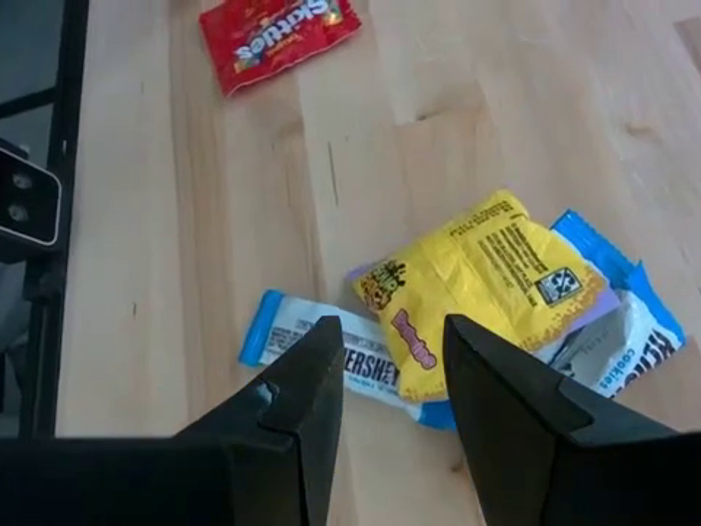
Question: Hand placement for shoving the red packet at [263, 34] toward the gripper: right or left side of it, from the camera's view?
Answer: left

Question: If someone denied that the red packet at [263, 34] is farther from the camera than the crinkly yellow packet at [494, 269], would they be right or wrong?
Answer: wrong

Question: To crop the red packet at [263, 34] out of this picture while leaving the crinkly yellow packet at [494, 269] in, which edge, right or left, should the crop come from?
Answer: left

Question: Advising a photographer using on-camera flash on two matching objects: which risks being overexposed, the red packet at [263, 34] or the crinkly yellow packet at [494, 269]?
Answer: the crinkly yellow packet

